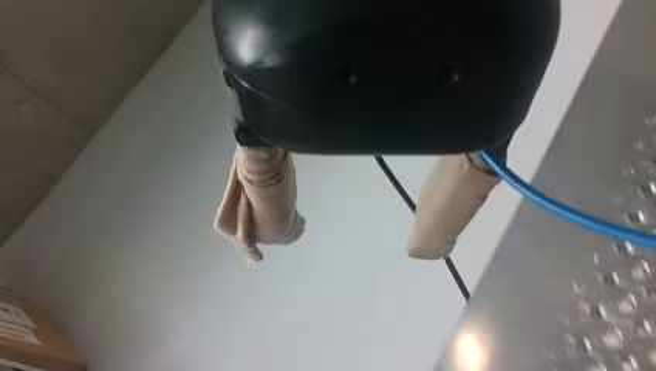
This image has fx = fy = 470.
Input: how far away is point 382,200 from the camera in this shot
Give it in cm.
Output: about 120 centimeters
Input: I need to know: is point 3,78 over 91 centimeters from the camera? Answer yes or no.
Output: yes
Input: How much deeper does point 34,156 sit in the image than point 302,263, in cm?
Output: about 65 centimeters
